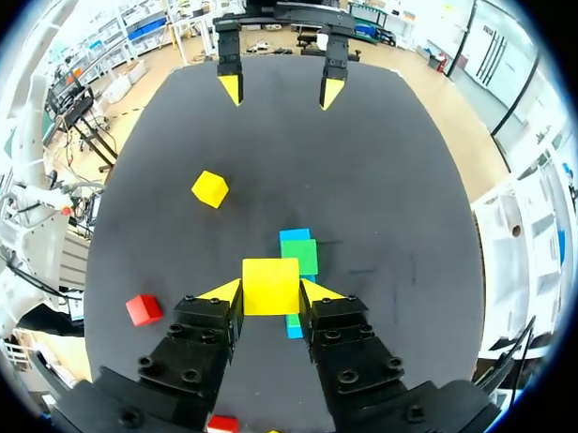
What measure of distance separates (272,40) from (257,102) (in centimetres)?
295.3

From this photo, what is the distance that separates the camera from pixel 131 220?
8.90 inches

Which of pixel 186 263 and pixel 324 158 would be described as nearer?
pixel 186 263

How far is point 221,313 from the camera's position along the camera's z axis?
0.068 meters

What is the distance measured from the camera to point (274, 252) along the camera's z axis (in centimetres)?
22.2

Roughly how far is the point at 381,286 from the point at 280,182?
0.183 meters

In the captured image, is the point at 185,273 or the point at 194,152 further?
the point at 194,152

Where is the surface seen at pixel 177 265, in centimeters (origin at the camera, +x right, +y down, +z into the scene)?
(-13.4, 6.1, 20.9)

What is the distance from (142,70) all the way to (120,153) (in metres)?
3.110

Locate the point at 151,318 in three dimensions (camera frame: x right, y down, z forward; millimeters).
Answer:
(-150, 116, 159)

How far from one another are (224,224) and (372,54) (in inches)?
130.33

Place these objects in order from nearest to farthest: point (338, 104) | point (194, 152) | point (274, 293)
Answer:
1. point (274, 293)
2. point (194, 152)
3. point (338, 104)

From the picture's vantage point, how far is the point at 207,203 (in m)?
0.233

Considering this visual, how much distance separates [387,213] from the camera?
0.244 meters

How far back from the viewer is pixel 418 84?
5.881 ft

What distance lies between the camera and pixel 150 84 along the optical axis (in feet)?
5.360

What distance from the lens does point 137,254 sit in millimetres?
209

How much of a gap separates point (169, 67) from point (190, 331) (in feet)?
10.303

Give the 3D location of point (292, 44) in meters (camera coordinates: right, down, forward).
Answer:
(0.086, -2.395, 1.990)

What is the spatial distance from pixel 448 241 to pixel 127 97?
10.394ft

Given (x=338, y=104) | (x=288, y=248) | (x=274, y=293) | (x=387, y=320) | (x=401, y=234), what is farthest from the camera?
(x=338, y=104)

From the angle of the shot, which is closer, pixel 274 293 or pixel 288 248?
pixel 274 293

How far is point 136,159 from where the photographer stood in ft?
0.874
